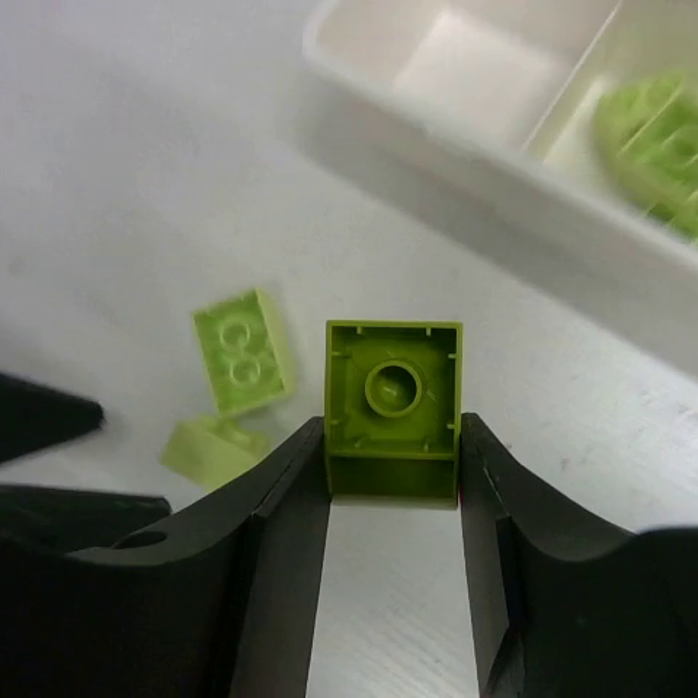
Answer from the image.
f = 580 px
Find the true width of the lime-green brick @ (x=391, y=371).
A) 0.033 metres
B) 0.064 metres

A

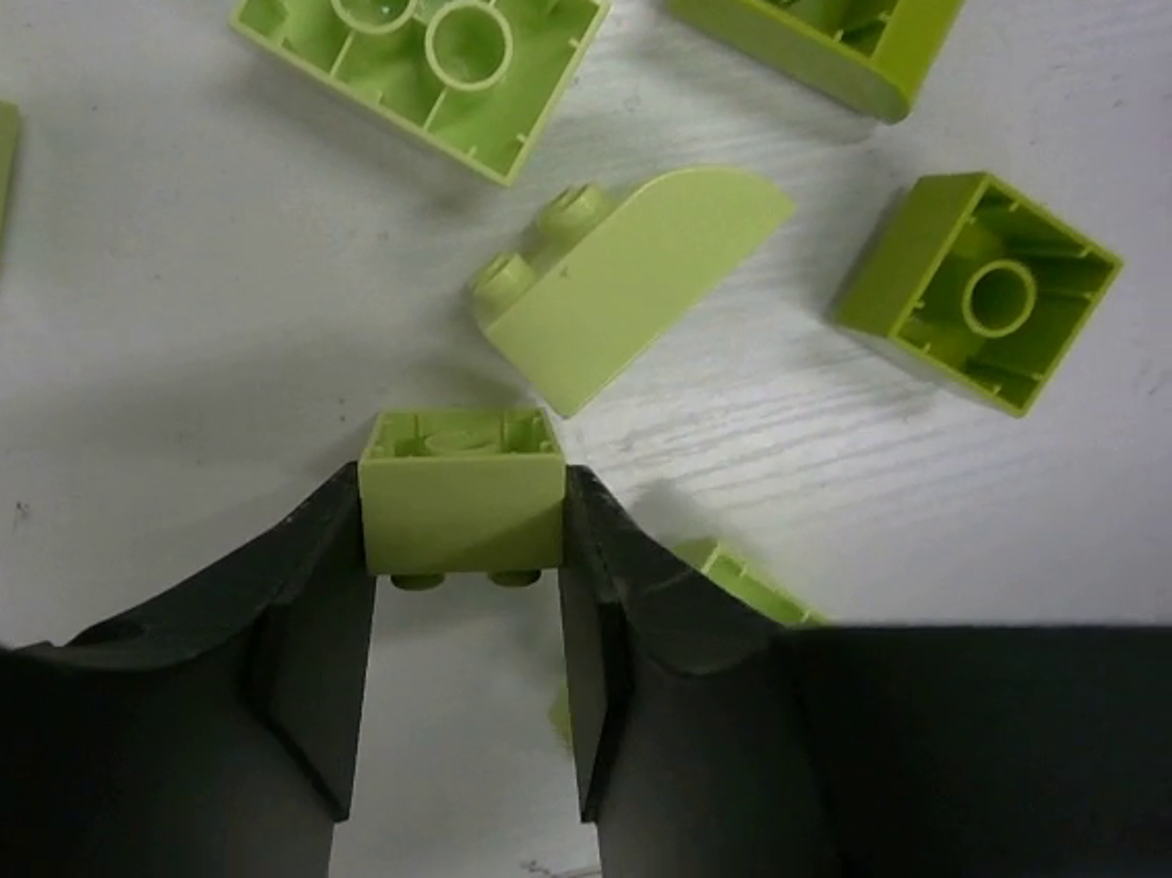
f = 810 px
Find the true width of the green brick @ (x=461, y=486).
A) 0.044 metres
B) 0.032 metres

B

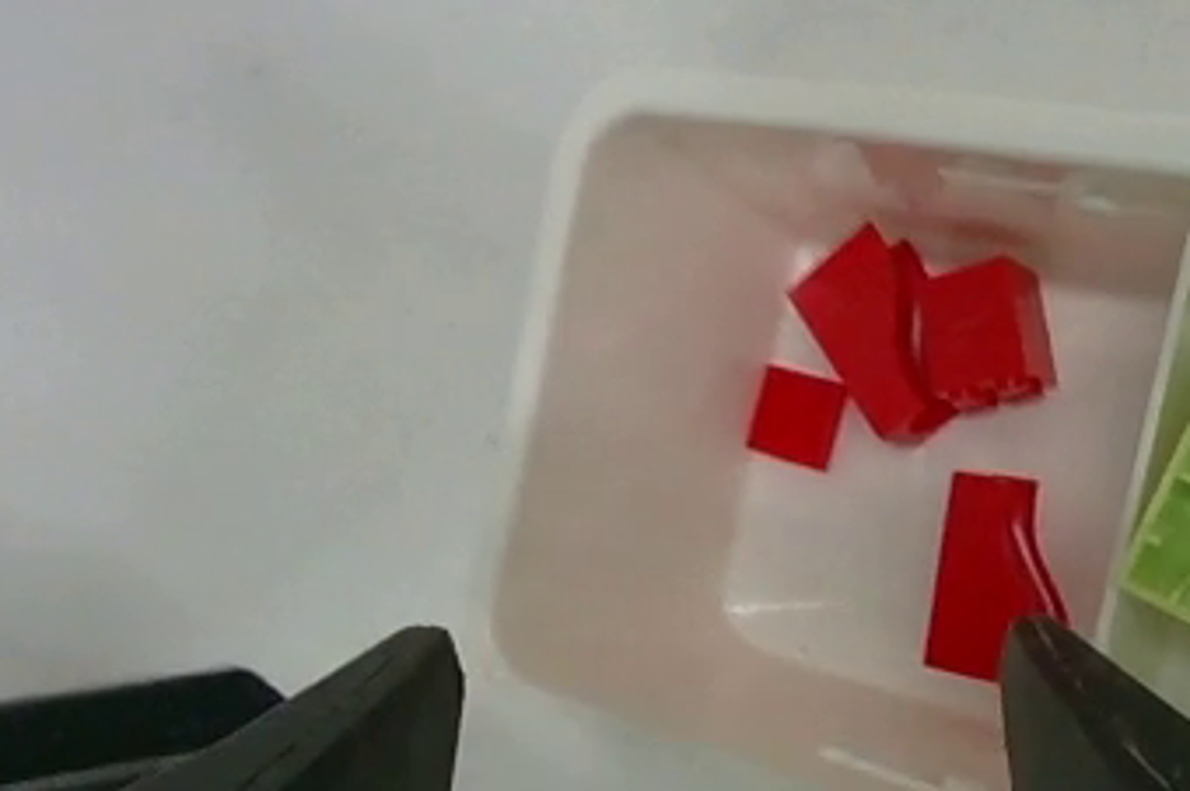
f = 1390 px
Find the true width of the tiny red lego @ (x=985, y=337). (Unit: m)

0.020 metres

